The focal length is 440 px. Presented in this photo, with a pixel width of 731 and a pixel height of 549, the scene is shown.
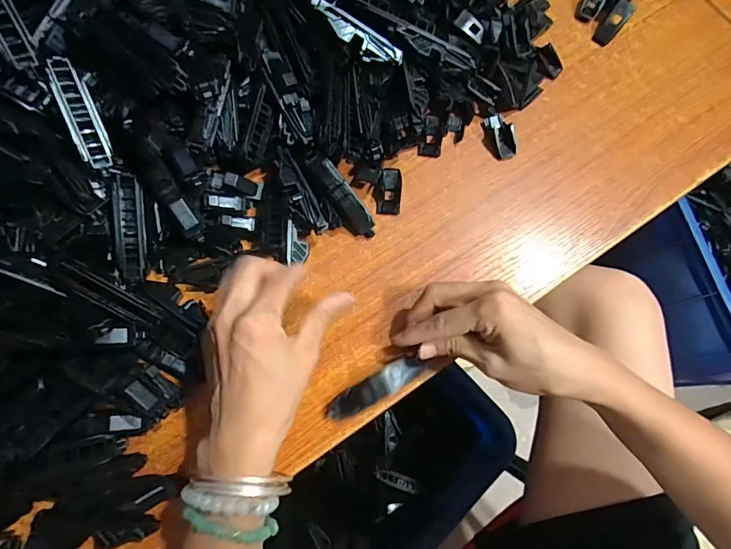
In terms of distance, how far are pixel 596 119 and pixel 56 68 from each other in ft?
1.40

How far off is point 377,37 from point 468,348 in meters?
0.25

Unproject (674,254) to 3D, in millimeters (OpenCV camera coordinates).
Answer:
(516, -34, 733)

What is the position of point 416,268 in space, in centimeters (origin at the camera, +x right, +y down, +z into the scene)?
(4.2, -0.5, 35.8)

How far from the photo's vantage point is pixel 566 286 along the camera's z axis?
41.3cm

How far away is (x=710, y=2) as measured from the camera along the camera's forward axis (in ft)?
1.41

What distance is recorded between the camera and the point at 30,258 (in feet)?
0.96

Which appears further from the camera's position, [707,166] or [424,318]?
[707,166]

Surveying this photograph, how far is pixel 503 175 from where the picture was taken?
0.38m

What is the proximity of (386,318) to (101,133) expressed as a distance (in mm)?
240

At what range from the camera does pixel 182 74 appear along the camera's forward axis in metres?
0.28

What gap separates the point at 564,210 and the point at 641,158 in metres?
0.09

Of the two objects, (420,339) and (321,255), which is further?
(321,255)

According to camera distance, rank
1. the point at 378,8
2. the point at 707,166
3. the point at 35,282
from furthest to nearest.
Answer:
the point at 707,166 > the point at 378,8 > the point at 35,282

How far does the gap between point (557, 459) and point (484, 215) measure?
0.25m

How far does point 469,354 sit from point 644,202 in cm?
22.3

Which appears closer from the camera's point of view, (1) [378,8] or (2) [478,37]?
(1) [378,8]

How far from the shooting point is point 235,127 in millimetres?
350

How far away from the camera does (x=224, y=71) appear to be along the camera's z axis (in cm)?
33.2

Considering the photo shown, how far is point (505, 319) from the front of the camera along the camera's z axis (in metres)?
0.27

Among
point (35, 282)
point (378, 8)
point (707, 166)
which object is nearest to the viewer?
point (35, 282)

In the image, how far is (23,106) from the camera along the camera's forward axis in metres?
0.29

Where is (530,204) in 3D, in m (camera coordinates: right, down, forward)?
(0.142, -0.061, 0.378)
